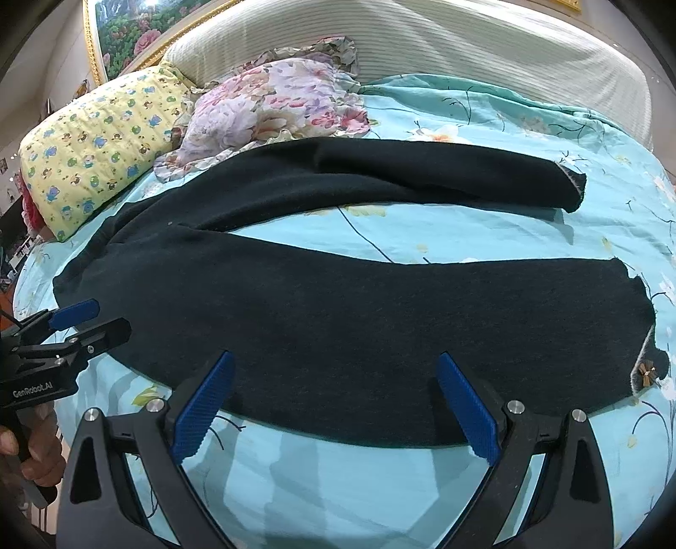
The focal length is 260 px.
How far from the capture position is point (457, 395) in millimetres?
88

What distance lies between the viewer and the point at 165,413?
61 mm

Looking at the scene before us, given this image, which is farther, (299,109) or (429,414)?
(299,109)

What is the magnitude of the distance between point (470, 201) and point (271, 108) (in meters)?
0.383

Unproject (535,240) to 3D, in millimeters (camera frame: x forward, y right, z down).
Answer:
(159, 158, -30)

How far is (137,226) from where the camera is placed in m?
0.296

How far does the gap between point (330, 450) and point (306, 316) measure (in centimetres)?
8.1

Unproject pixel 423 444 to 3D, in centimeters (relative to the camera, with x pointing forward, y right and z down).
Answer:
(9.7, 4.1, 7.7)

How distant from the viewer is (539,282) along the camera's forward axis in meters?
0.129

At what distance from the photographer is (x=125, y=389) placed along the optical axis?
134 mm

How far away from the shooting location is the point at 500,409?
64 mm

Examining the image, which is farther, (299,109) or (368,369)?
(299,109)

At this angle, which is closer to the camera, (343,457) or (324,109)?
(343,457)

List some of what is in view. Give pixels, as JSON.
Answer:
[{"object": "small flower ornament", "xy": [646, 371]}]

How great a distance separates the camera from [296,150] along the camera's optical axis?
286mm

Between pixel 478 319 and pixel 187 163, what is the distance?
57.7cm

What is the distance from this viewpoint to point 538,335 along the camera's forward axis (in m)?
0.110

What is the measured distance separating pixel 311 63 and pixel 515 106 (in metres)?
0.402
